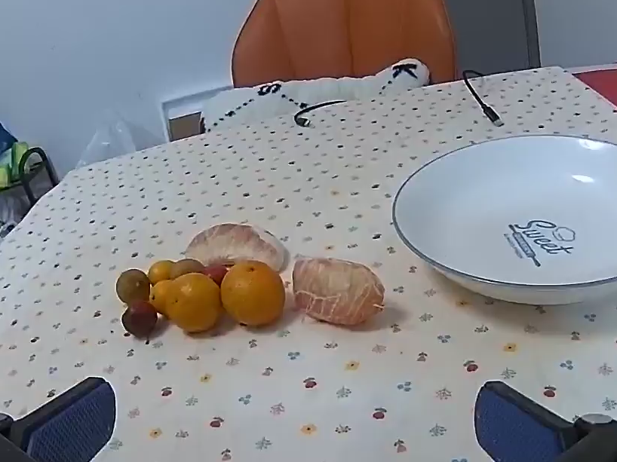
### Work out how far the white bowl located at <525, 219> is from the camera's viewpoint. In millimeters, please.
Looks like 381 mm.

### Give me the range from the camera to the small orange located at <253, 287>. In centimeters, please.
That's 34.4 cm.

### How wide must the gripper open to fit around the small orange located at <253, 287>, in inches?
Just about 1.5 in.

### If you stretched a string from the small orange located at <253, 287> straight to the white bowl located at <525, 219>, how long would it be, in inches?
Close to 7.9 in.

